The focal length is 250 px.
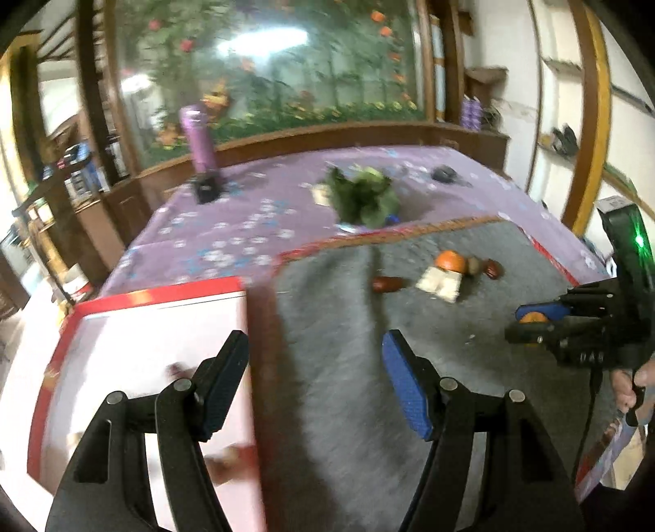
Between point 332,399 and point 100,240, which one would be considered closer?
point 332,399

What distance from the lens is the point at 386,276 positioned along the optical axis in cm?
27.2

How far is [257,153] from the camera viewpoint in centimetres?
122.7

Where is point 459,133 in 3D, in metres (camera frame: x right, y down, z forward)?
(0.886, -0.826, 1.197)

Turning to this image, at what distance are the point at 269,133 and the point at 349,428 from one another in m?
1.389

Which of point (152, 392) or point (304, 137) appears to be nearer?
point (152, 392)

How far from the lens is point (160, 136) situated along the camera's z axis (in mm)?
1093

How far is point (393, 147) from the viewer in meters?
0.662

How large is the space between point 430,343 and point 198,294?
9.57 inches

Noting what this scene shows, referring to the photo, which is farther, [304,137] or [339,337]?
[304,137]

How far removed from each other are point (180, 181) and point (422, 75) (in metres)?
1.584

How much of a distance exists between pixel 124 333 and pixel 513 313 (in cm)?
43.9

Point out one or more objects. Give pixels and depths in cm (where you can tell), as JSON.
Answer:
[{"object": "orange", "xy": [534, 317]}, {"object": "purple bottle", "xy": [199, 139], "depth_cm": 49.4}, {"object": "dark red fruit", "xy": [493, 268], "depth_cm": 24.3}, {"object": "grey mat", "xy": [471, 327], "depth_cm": 20.3}, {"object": "pale block", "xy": [440, 282], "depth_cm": 22.5}, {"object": "purple cloth", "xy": [229, 229], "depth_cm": 40.2}]

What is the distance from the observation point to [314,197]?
18.08 inches

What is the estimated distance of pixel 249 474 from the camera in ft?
0.408

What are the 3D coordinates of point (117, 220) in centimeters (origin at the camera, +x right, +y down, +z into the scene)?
(-114.5, -27.5, 112.1)

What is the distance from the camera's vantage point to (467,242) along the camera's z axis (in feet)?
0.988

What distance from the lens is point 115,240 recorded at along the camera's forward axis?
862 millimetres
